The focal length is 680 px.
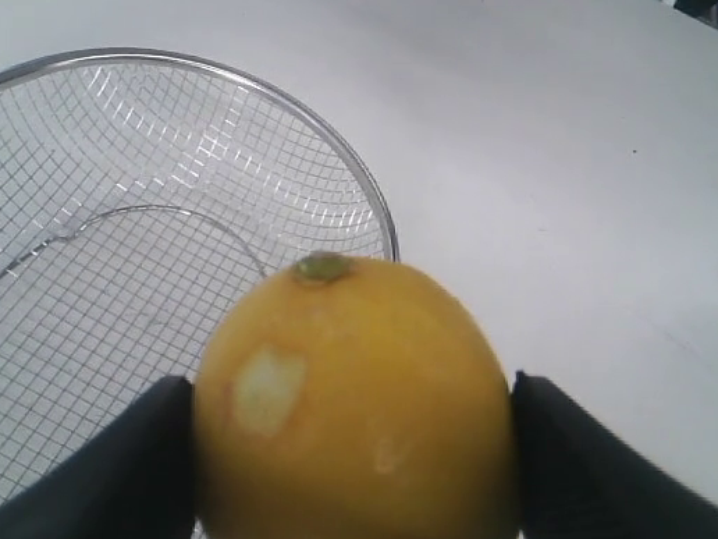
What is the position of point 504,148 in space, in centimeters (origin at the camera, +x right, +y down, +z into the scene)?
(9.9, -8.3, 46.7)

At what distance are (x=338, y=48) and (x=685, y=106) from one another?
0.289m

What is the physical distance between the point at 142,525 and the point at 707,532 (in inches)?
2.64

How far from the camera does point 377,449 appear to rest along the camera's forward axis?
94mm

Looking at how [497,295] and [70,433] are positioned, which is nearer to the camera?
[70,433]

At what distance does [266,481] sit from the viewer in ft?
0.315

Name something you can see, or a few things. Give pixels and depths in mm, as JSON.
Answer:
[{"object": "lemon", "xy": [354, 442], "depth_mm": 94}, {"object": "basket", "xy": [180, 63], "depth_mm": 313}]

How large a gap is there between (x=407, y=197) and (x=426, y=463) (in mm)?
328

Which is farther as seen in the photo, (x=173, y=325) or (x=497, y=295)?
(x=497, y=295)

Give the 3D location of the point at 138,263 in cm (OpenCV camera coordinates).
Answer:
(-10.4, -0.3, 32.1)

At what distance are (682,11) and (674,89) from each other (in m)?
0.181

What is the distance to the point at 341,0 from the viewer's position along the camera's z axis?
0.505 meters

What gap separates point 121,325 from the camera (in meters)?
0.304

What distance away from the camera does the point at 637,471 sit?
0.087 metres

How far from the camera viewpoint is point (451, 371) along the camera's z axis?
0.334 ft

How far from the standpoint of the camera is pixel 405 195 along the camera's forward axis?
1.362ft

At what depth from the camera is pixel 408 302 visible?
0.350ft

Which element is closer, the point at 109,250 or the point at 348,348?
the point at 348,348
